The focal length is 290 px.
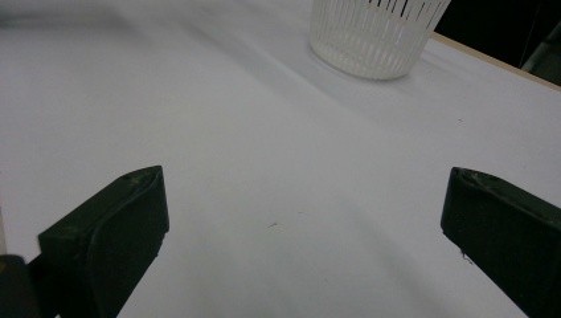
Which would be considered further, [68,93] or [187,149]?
[68,93]

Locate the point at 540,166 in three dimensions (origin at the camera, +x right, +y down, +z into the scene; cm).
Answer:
(21.3, 0.6, 23.3)

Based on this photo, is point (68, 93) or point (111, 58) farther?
point (111, 58)

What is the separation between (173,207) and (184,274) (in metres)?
0.042

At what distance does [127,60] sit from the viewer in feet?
0.921

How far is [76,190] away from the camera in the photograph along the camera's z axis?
6.68 inches

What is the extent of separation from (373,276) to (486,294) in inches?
2.38

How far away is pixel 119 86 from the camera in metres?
0.248

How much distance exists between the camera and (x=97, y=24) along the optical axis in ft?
1.080

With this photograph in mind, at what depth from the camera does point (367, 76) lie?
0.300 meters

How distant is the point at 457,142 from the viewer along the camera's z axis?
0.801ft

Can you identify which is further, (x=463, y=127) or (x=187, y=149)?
(x=463, y=127)

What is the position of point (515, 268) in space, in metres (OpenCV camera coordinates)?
(0.056, 0.026, 0.068)

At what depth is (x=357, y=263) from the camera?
0.157m

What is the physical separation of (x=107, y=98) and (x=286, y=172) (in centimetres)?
16.1

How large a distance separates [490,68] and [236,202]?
0.373 metres

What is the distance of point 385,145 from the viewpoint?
231 mm

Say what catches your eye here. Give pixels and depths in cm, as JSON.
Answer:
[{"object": "basket", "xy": [375, 36], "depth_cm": 27.2}]
